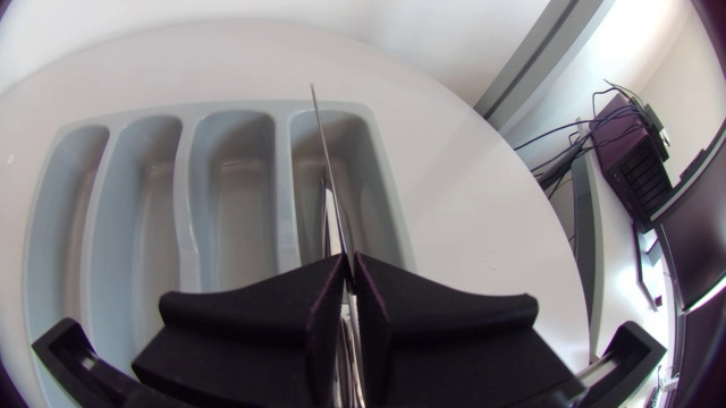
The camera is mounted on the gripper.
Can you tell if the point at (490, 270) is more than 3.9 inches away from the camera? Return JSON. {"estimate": true}
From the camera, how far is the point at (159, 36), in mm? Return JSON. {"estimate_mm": 274}
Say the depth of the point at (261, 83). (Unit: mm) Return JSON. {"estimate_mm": 262}
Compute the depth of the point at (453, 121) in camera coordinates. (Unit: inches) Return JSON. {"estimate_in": 12.5}
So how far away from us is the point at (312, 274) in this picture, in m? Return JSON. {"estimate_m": 0.069}
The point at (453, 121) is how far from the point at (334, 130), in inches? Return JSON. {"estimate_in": 7.9}
